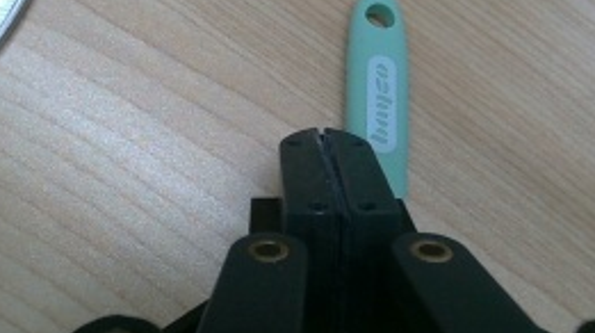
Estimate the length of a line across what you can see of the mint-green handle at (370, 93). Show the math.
Physical size ≈ 1.4 cm
Edges: (347, 93), (406, 93)
Size in pixels = 406 − 347 = 59 px
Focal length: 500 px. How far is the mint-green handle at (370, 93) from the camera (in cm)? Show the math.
Depth = focal length × physical size ÷ size in pixels = 500 × 1.4 ÷ 59 = 11.9 cm
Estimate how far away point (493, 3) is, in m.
0.138
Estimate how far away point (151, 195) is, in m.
0.108
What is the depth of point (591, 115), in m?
0.131
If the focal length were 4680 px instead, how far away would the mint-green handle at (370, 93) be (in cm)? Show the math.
Depth = focal length × physical size ÷ size in pixels = 4680 × 1.4 ÷ 59 = 111.1 cm
